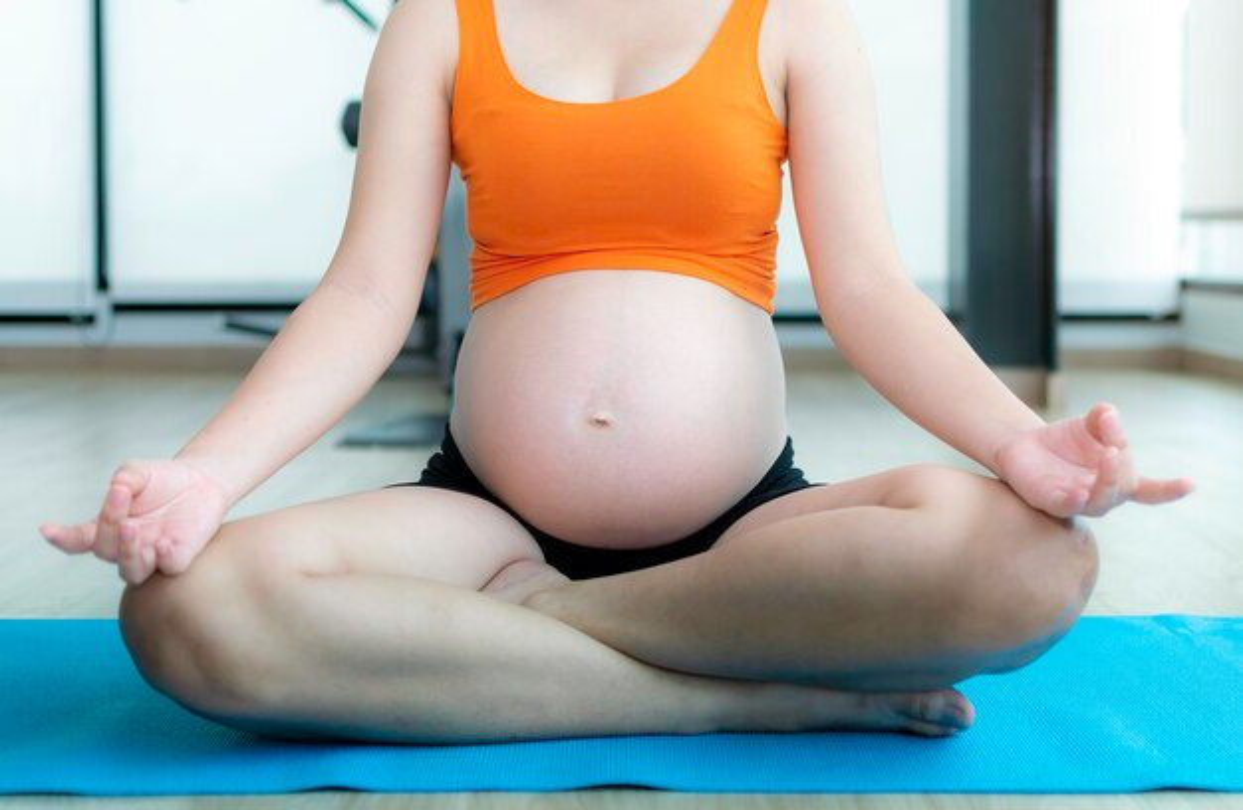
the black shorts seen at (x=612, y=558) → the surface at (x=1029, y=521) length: 0.43 meters
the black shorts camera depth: 2.24 meters
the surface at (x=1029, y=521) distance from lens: 1.96 meters
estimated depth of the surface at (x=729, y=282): 2.24 meters
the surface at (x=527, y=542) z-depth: 2.24 meters
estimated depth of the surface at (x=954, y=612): 1.97 meters
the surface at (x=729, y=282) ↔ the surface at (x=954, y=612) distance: 0.41 meters
